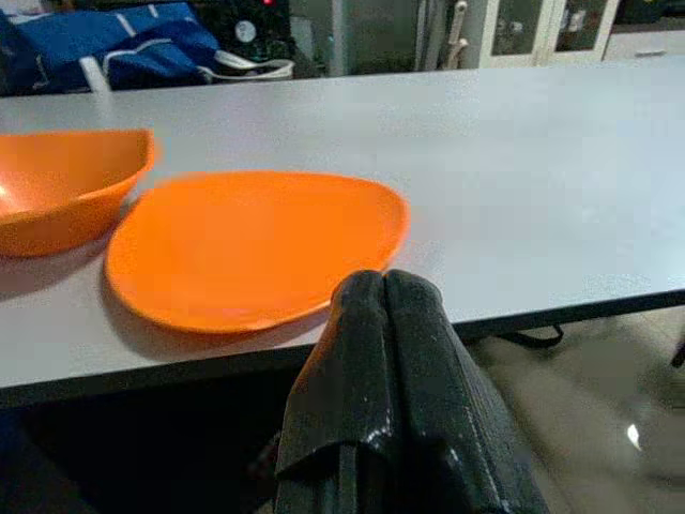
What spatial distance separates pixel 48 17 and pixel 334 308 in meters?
0.937

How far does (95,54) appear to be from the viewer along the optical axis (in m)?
0.750

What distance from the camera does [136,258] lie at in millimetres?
301

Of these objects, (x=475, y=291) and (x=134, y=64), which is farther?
(x=134, y=64)

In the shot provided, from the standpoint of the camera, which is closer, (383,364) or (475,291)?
(383,364)

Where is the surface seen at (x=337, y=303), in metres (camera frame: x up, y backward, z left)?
(-0.009, -0.084, 0.002)

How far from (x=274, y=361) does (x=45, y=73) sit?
811 mm

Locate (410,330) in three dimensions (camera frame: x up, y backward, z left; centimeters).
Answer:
(-1.2, -7.2, -1.0)

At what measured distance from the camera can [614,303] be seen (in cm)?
26.6

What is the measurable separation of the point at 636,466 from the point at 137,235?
3.315ft

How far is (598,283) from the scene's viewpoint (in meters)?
0.283

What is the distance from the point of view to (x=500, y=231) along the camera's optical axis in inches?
13.40

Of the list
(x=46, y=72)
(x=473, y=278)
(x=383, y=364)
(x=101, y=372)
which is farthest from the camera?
(x=46, y=72)

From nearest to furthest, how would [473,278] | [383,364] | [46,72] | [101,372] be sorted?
[383,364], [101,372], [473,278], [46,72]

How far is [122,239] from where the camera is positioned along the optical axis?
31.5 centimetres

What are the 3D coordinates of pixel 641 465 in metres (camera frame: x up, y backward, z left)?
(-0.419, -0.868, -0.589)

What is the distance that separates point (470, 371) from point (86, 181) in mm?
404

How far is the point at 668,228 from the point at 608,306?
128 mm

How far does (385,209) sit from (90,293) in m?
0.216

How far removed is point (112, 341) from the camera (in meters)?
0.242

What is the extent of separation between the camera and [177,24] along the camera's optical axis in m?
0.812

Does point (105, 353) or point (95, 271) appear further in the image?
point (95, 271)

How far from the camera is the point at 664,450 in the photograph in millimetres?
891
